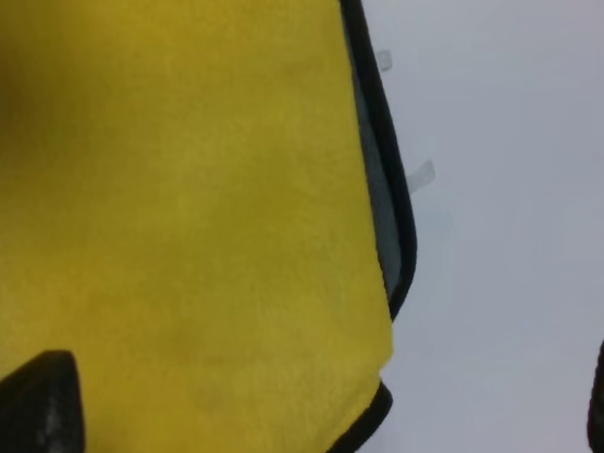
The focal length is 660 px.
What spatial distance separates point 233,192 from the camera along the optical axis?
0.654 ft

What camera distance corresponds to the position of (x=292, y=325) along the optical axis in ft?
0.680

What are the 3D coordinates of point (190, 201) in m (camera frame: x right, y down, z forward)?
(-0.033, -0.007, 0.197)

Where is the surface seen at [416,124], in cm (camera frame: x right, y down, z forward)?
(4.5, -4.0, 26.0)

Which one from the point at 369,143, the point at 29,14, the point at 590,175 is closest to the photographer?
the point at 29,14

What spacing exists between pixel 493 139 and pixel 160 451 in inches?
6.93

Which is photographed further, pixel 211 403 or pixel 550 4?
pixel 550 4

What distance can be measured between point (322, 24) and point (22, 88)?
8.9 cm

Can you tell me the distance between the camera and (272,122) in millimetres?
200

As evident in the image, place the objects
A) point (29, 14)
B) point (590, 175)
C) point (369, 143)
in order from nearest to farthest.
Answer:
point (29, 14), point (369, 143), point (590, 175)

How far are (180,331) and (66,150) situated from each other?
61mm

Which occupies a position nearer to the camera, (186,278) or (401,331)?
(186,278)

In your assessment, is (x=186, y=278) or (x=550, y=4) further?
(x=550, y=4)

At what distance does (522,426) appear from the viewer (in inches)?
11.81

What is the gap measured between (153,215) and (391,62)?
108mm

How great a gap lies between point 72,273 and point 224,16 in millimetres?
86

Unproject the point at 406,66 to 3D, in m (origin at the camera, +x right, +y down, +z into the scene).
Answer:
(0.040, -0.061, 0.255)

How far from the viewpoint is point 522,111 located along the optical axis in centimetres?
27.8

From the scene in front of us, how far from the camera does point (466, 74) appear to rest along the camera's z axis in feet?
0.870

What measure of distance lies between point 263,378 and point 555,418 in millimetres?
169

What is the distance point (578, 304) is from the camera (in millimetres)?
304

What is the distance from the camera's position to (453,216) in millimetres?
272

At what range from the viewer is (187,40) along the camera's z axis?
190 mm
